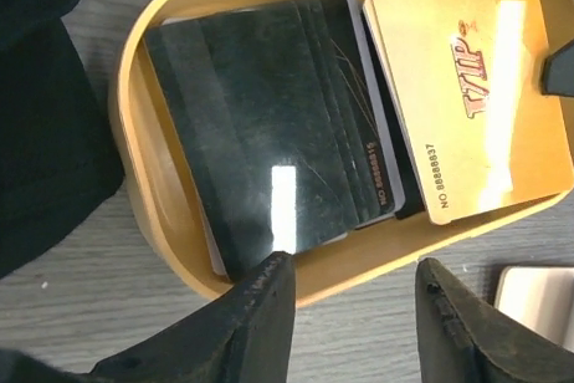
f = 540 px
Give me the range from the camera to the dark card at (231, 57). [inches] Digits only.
6.7
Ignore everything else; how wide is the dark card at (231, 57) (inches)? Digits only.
1.9
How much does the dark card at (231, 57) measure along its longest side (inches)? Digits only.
3.2
